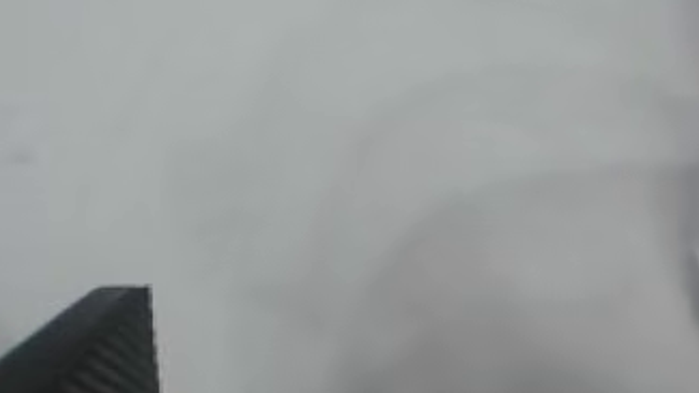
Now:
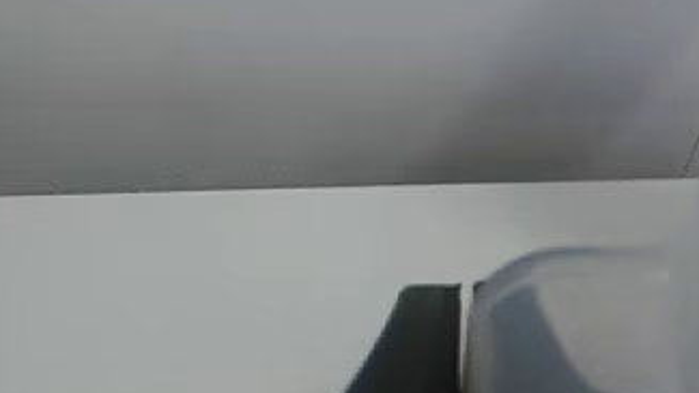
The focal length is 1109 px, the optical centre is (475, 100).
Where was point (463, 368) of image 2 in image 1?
on the gripper
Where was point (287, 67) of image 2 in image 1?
out of view
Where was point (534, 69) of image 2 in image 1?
out of view
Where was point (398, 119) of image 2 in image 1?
out of view
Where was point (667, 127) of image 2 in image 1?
out of view
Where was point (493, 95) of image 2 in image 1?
out of view
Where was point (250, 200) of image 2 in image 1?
out of view
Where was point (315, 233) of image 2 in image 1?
out of view
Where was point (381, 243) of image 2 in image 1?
out of view
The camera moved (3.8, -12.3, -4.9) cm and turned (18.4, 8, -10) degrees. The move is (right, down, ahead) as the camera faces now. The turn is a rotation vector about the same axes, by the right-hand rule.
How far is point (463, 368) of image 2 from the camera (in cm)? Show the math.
Match in image 1: it moves with the camera, so can't triangulate
Estimated depth ≈ 10.2 cm
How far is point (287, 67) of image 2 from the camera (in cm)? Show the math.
Match in image 1: out of view, so can't triangulate
Estimated depth ≈ 52.3 cm
